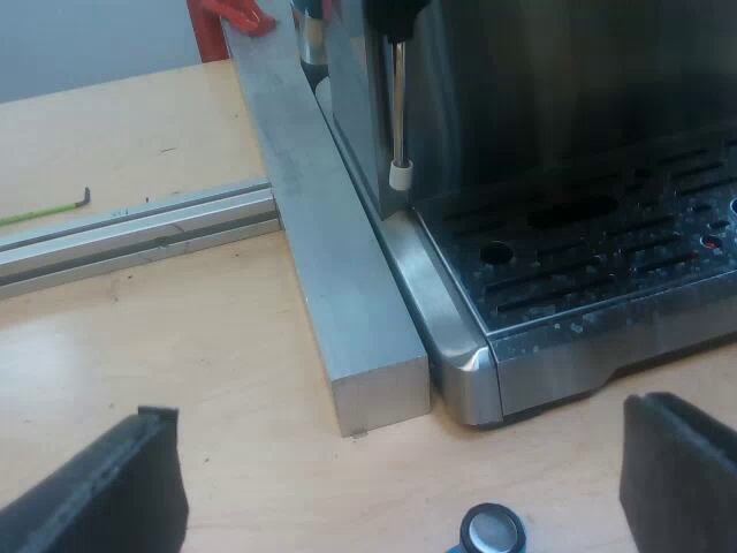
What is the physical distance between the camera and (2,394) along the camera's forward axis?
1.366ft

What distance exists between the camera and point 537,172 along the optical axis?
430mm

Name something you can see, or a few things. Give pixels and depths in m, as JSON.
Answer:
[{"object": "bare wooden counter", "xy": [138, 346], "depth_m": 0.434}]

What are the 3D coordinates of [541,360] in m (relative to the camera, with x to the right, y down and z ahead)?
(0.081, 0.033, 0.347)

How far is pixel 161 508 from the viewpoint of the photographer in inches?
4.38

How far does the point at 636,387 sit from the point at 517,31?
0.20 meters

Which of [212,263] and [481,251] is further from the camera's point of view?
[212,263]

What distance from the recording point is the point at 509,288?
14.44 inches

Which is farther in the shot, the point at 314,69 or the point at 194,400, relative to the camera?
the point at 314,69

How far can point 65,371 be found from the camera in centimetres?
42.4

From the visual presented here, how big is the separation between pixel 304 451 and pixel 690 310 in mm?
214

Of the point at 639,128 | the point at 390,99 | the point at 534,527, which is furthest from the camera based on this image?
the point at 639,128

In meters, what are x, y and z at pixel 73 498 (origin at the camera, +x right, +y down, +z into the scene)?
(-0.038, 0.026, 0.088)

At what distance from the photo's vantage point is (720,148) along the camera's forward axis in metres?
0.44

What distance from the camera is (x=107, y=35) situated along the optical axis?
760mm

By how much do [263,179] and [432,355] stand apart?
210mm

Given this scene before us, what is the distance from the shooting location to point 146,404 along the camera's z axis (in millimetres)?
402

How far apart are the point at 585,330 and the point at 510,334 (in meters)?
0.04
